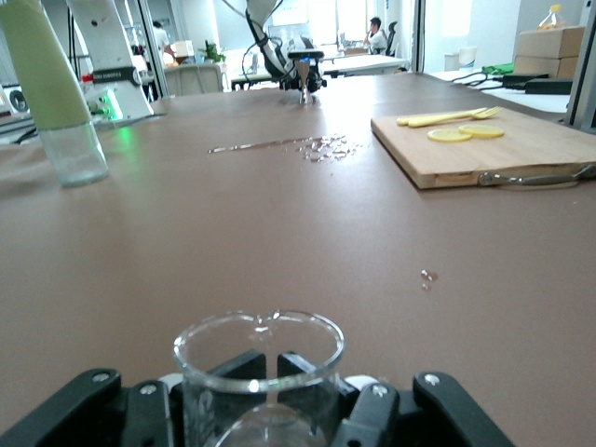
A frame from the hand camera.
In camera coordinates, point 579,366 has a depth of 169 mm.
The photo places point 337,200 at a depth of 377 mm.
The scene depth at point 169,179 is 506 mm.
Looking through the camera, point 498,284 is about 229 mm away.
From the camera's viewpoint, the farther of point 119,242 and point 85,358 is point 119,242.
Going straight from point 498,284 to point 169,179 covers 428 mm.
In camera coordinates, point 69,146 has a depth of 504 mm.
